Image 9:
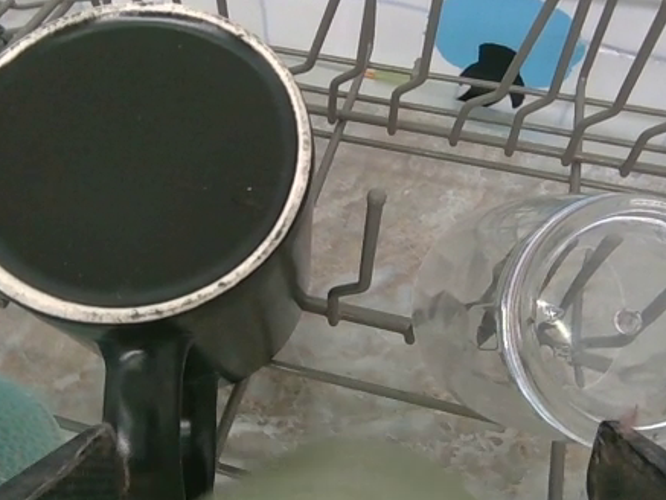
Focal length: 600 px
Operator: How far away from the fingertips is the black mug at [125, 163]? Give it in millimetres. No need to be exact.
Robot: 80
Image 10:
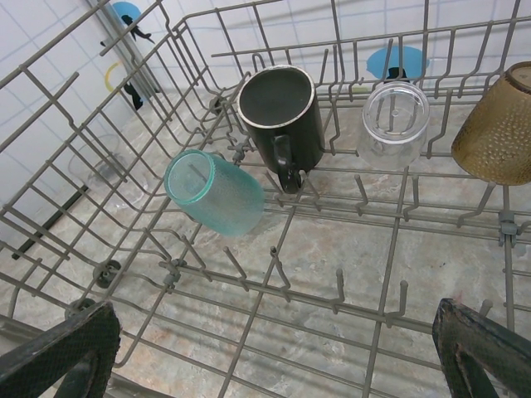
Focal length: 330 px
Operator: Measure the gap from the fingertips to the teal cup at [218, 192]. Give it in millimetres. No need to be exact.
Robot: 215
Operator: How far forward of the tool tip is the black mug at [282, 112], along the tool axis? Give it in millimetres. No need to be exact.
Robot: 247
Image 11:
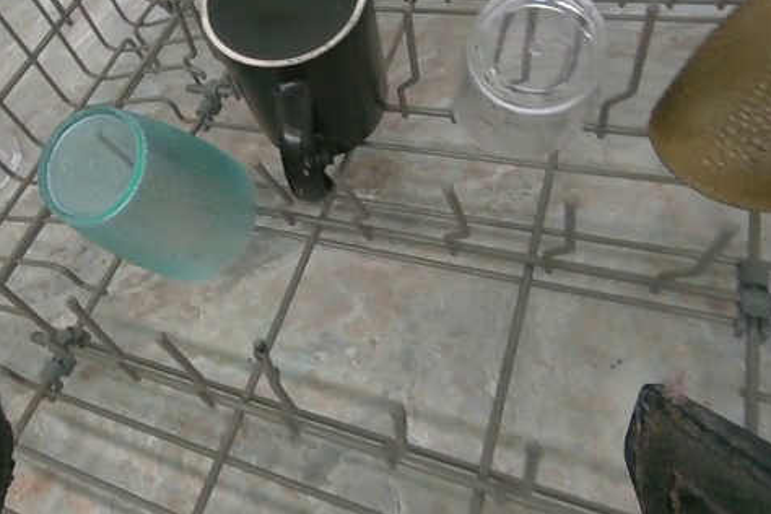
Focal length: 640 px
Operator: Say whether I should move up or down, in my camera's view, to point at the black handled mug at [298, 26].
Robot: up
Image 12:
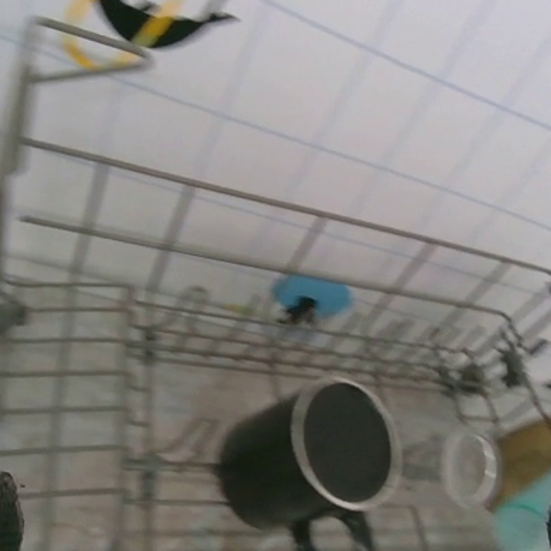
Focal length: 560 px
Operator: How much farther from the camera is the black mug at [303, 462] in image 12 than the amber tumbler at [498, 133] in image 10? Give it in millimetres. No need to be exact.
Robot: 56
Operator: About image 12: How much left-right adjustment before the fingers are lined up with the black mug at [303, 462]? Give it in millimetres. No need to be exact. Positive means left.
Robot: -11
